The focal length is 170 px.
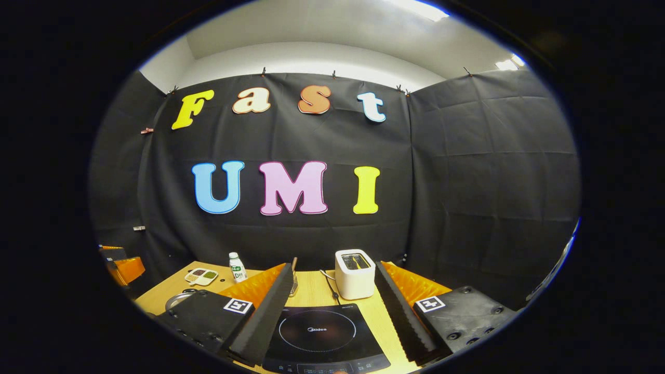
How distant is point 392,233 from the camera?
1.074 meters

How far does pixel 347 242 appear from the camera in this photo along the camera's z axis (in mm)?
990

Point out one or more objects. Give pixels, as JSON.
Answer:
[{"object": "induction cooktop", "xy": [322, 337]}]

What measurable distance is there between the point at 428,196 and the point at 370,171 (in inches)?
18.37

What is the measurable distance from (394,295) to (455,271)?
108.8 cm

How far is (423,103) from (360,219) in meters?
1.149

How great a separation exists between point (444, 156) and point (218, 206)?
144.6 cm

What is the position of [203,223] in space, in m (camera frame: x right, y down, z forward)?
(-0.789, 0.218, 0.763)

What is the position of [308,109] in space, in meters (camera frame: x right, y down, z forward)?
(-0.157, -0.592, 0.927)

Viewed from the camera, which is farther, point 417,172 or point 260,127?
point 417,172

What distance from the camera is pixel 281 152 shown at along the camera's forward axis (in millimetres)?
889

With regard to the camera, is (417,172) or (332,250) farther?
(417,172)

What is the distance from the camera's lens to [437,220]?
0.930m

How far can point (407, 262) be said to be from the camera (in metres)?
1.096

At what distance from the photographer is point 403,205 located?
1.101 metres

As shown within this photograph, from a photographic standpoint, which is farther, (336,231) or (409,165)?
(409,165)

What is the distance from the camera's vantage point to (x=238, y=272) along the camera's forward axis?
1.727 ft

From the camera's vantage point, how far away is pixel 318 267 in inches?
36.75
